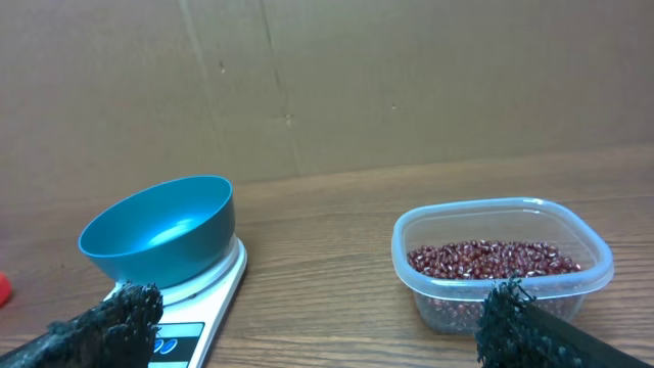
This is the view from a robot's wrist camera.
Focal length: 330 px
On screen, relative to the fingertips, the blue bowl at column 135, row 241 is higher.
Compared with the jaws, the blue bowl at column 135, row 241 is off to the left.
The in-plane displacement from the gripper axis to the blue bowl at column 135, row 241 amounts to 24.1 cm to the left and 17.0 cm down.
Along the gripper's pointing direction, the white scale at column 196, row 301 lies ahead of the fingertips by 19.0 cm.
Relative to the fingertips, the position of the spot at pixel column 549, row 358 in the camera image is lower.
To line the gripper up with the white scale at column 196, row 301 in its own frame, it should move 13.4 cm to the left and 18.5 cm down.
